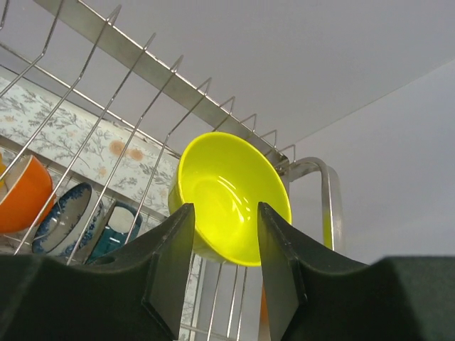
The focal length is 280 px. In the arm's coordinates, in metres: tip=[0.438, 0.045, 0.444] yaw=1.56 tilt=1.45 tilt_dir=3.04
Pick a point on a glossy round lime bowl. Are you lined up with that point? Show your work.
Glossy round lime bowl: pixel (223, 175)
Spot straight below the gripper: (60, 294)
Error right in the picture ≈ 0.052 m
Error up in the picture ≈ 0.075 m
Picture right, in the arm's axes = (cos(yaw), sin(yaw)) = (cos(1.56), sin(1.56)) = (0.011, 1.000)
Picture up, in the arm's axes = (-sin(yaw), cos(yaw)) = (-1.000, 0.011)
Move = error right × picture right + error up × picture up = 0.052 × (0.011, 1.000) + 0.075 × (-1.000, 0.011) = (-0.074, 0.053) m
Target = tip + move = (0.438, 0.045) + (-0.074, 0.053) = (0.364, 0.098) m
Distance to move = √((-0.074)² + 0.053²) = 0.091 m
Lined up (within 0.02 m)? 0.091 ≥ 0.02, so no
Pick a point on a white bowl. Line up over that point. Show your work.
White bowl: pixel (50, 239)
Spot straight below the gripper: (60, 294)
Error right in the picture ≈ -0.042 m
Error up in the picture ≈ 0.069 m
Picture right, in the arm's axes = (cos(yaw), sin(yaw)) = (cos(1.56), sin(1.56)) = (0.011, 1.000)
Picture up, in the arm's axes = (-sin(yaw), cos(yaw)) = (-1.000, 0.011)
Move = error right × picture right + error up × picture up = -0.042 × (0.011, 1.000) + 0.069 × (-1.000, 0.011) = (-0.069, -0.041) m
Target = tip + move = (0.438, 0.045) + (-0.069, -0.041) = (0.369, 0.004) m
Distance to move = √((-0.069)² + (-0.041)²) = 0.080 m
Lined up before the move (within 0.02 m)? 0.080 ≥ 0.02, so no
